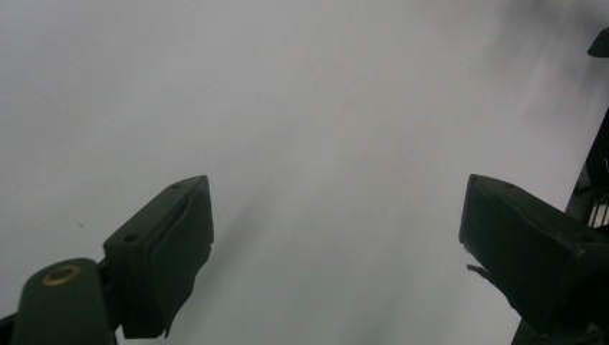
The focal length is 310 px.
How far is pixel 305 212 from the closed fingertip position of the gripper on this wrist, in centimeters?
5.6

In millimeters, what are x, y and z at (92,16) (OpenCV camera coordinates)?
(-111, -82, 161)

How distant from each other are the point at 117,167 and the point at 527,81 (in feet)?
0.98

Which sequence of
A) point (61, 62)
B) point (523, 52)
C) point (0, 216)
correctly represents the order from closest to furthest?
point (0, 216) → point (61, 62) → point (523, 52)

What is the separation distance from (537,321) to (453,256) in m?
0.13

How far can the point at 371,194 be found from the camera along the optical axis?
181 mm

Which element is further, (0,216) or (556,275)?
(0,216)

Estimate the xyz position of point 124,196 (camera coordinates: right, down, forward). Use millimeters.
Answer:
(-84, 11, 144)

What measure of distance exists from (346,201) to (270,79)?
83 mm

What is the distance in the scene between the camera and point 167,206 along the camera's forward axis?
0.251 feet

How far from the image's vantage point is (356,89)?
19.8 cm

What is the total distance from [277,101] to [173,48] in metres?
0.06

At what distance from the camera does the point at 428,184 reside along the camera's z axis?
0.20 metres

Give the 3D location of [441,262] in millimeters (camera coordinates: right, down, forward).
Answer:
(81, 53, 183)

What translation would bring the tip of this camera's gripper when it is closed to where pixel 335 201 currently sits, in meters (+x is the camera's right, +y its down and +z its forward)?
(0.007, 0.009, 0.060)

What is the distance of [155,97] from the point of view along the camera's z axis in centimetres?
16.0

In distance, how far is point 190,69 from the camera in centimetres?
16.9

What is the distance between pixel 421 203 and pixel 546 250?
126 mm

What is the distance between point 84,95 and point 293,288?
0.457 ft

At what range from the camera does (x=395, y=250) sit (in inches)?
6.95

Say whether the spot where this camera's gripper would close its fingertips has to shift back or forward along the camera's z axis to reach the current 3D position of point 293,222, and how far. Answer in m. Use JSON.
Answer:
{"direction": "forward", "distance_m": 0.050}

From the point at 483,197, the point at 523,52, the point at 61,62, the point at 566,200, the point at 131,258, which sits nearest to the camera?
the point at 131,258

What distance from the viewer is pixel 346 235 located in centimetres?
17.0

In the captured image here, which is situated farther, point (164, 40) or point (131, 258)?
point (164, 40)

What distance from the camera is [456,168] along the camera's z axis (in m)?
0.20

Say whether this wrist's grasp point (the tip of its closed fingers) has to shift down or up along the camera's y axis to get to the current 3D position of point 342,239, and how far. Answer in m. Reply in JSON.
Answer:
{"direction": "down", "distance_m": 0.029}

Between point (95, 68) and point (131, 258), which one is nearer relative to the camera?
point (131, 258)
